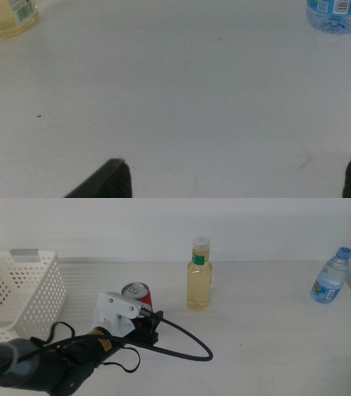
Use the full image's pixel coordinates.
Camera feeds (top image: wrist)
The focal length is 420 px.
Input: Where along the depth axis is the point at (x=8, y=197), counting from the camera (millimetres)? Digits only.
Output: 295
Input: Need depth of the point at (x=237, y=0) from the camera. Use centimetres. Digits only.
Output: 50.3
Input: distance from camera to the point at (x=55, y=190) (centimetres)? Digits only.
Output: 29.6
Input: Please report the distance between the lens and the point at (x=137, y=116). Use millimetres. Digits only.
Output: 348
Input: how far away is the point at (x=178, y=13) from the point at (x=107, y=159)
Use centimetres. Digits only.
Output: 22.7
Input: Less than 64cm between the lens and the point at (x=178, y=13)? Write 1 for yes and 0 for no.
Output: 1
